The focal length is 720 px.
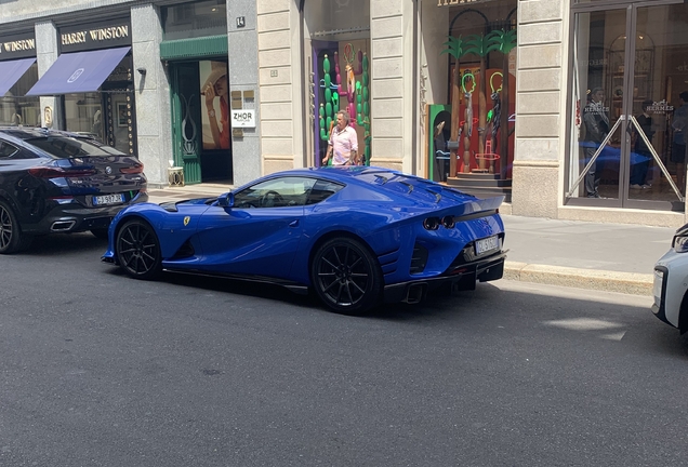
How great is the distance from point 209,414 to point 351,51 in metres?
11.8

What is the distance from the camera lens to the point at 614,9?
11.4 metres

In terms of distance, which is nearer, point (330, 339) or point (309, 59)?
point (330, 339)

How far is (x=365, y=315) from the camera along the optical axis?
6.57 m

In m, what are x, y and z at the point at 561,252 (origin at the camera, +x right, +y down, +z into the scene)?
(2.75, 0.24, 9.10)

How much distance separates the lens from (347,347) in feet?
18.5

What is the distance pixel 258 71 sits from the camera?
15773mm

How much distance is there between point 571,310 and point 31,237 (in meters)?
7.14

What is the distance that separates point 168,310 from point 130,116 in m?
13.2

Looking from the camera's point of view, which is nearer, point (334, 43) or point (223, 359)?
point (223, 359)

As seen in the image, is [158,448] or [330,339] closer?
[158,448]

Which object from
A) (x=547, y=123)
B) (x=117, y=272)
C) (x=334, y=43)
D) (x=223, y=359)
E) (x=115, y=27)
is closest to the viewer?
(x=223, y=359)

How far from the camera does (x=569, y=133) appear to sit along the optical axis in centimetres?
1185

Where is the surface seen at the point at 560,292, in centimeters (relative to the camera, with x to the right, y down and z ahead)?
(228, 62, 757)

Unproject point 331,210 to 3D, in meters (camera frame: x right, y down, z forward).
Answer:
(-0.11, -0.21, 6.65)

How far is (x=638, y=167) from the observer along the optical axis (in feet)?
37.7

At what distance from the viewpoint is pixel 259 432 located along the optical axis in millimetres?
4043

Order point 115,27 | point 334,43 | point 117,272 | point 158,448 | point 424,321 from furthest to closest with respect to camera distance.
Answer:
point 115,27 > point 334,43 > point 117,272 > point 424,321 > point 158,448

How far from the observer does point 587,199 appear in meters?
11.9

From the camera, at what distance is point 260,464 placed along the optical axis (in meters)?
3.67

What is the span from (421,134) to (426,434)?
10.4 metres

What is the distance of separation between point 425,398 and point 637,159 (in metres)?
8.41

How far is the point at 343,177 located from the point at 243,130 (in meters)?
9.69
